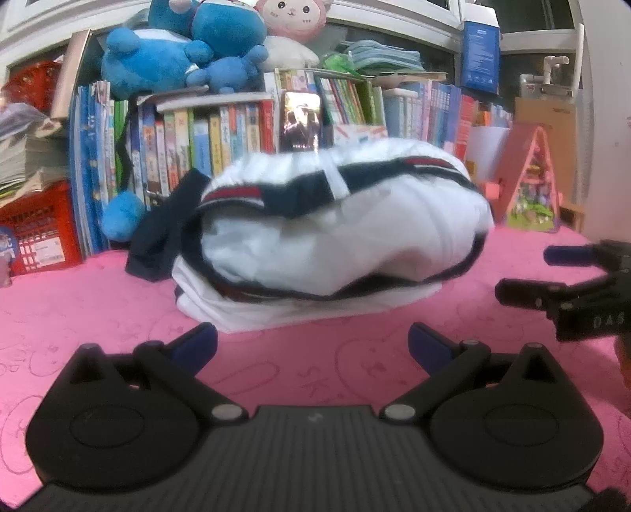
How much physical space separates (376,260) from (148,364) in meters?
0.171

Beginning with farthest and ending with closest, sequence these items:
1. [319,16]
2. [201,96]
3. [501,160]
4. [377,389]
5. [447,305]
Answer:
[501,160] → [319,16] → [201,96] → [447,305] → [377,389]

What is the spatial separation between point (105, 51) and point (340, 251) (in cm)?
49.3

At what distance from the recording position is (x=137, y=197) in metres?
0.375

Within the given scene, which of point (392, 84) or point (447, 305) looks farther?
point (392, 84)

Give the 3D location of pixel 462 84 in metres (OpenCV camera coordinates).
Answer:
(0.374, -0.430, 0.582)

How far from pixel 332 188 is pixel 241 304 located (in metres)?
0.126

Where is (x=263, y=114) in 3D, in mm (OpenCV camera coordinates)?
(-83, -231, 440)

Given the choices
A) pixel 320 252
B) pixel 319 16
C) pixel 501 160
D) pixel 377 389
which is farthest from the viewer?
pixel 501 160

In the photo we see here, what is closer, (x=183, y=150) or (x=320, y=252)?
(x=320, y=252)

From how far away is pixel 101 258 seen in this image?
0.373 metres

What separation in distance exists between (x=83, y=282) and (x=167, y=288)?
0.140m

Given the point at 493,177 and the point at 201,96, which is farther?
the point at 493,177

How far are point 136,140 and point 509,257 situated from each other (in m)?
0.611

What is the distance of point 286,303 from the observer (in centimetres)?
24.4

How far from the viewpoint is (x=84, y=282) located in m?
0.301

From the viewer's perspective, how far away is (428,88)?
0.547m

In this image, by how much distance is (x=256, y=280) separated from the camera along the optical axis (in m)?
0.238

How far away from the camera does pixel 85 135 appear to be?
32.0cm

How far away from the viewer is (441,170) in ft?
0.829

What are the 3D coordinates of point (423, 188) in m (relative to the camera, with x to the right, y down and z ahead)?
(0.089, -0.054, 0.224)

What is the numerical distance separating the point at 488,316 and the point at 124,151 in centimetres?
52.2

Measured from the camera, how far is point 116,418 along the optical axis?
0.048m
